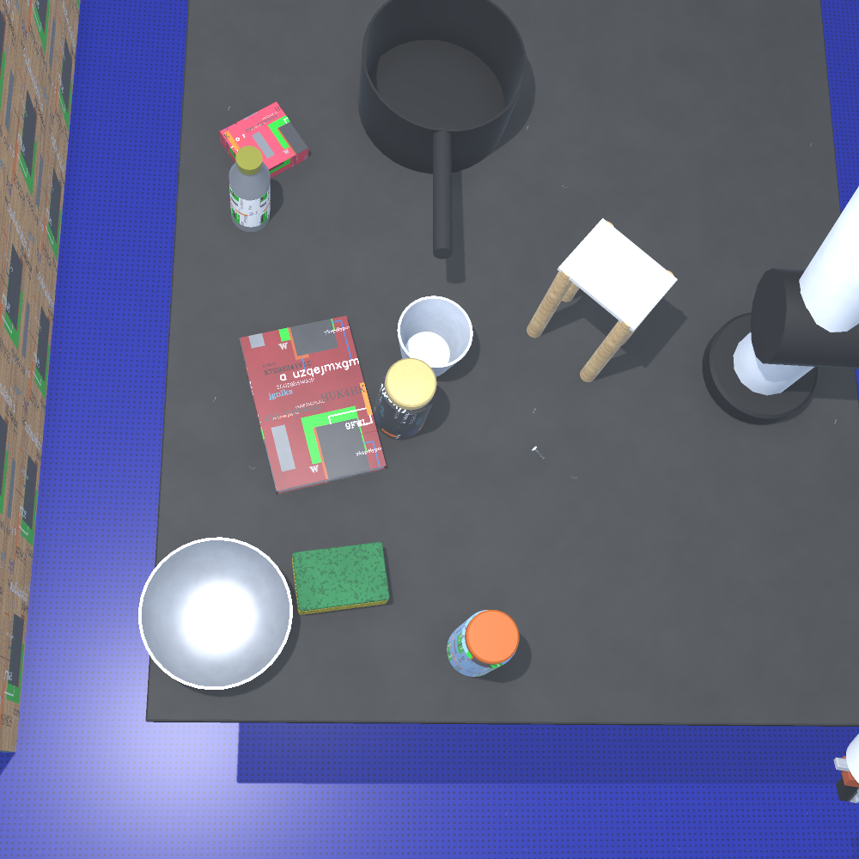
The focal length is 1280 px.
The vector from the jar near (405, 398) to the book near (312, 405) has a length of 0.15 metres.
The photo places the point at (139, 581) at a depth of 2.32 metres.
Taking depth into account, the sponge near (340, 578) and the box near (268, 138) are 0.55 metres apart.
